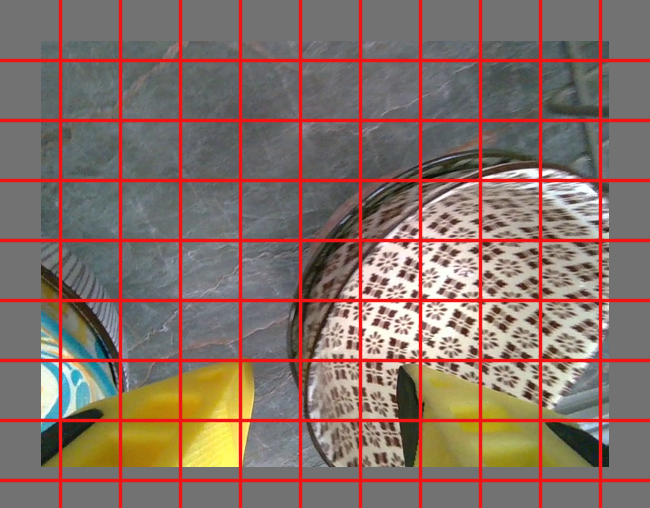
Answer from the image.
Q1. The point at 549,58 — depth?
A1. Around 15.3 cm

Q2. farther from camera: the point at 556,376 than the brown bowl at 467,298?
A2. No

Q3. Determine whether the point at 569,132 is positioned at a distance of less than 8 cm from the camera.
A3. No

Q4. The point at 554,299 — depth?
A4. Around 13.5 cm

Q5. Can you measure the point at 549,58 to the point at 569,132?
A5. Around 3.8 cm

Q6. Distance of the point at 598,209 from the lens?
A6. Around 10.1 cm

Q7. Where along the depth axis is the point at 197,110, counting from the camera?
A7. Around 12.9 cm

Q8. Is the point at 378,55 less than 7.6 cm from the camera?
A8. No

